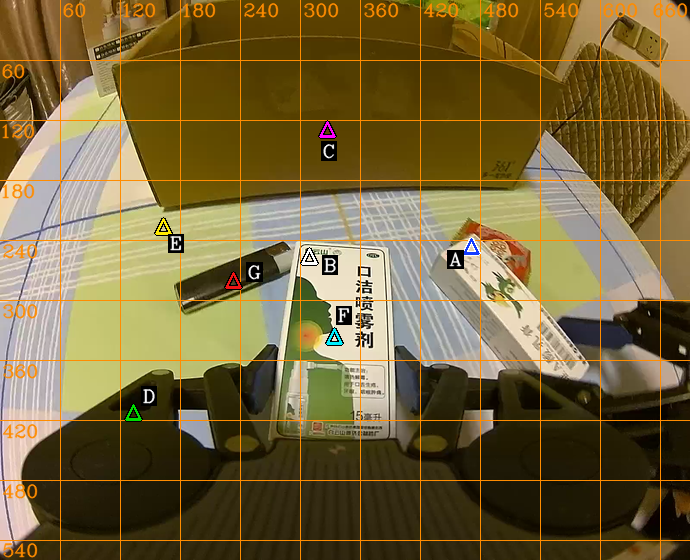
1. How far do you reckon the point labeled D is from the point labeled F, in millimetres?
93mm
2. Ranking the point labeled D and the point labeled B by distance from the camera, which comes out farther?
The point labeled B
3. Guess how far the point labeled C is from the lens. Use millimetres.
200mm
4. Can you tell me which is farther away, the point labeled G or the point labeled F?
The point labeled G
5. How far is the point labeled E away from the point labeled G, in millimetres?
87mm
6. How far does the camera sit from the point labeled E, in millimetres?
221mm
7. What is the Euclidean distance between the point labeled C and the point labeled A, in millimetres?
123mm
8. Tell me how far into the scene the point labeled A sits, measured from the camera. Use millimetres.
198mm
